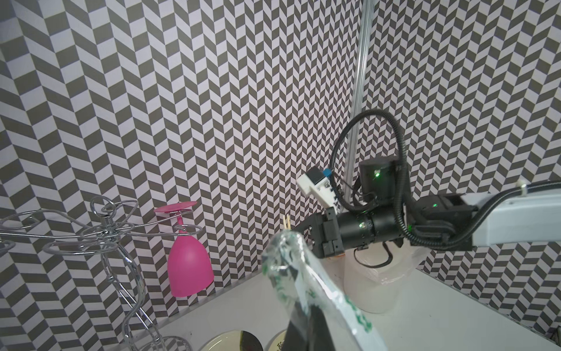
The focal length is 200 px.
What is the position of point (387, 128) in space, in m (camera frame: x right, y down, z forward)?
(0.330, -0.204, 0.714)

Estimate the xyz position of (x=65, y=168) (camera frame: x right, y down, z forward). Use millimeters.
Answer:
(-397, -33, 336)

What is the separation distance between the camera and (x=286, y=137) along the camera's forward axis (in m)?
0.612

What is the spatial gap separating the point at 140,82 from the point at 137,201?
0.220 meters

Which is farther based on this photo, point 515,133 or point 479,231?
point 515,133

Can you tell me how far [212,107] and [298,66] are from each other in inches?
10.99

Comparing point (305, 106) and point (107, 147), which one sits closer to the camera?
point (107, 147)

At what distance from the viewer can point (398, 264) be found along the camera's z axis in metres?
0.443

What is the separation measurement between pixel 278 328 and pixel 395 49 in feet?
2.834

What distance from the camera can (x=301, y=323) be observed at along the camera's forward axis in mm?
66

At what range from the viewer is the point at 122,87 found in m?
0.354

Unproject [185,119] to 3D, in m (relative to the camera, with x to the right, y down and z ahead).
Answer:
(-0.244, -0.142, 0.429)

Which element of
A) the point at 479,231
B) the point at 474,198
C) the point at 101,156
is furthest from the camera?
the point at 101,156

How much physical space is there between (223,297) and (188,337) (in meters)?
0.118

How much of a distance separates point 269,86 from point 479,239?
1.723 ft

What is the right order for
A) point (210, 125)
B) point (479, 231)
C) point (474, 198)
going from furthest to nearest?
point (210, 125) → point (474, 198) → point (479, 231)

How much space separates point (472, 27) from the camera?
1.681ft

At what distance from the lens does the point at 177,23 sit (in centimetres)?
37.9

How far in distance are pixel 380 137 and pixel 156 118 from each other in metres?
0.693

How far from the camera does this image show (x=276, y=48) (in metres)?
0.517

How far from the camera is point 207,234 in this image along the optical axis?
20.90 inches

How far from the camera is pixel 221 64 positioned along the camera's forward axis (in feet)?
1.459

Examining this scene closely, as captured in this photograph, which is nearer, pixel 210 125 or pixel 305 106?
pixel 210 125
